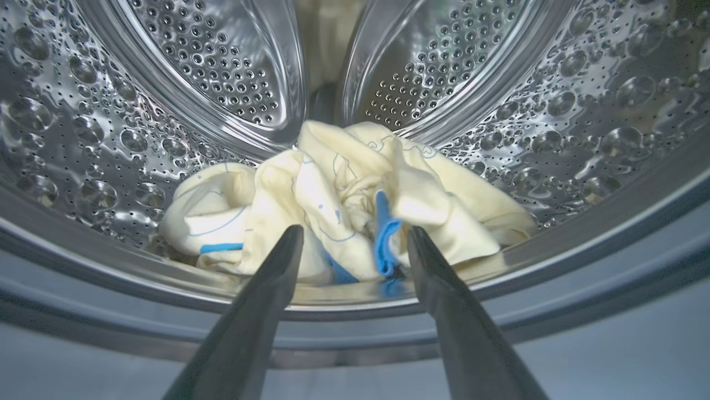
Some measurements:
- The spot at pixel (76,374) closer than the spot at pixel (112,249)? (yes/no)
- yes
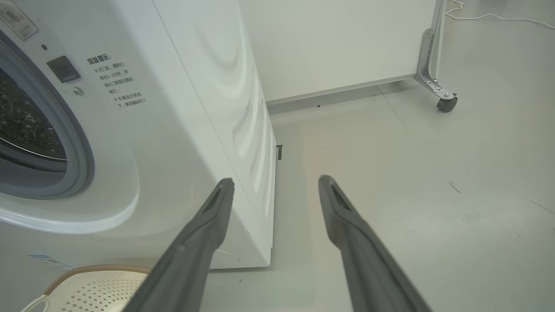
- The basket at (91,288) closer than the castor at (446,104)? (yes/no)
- yes
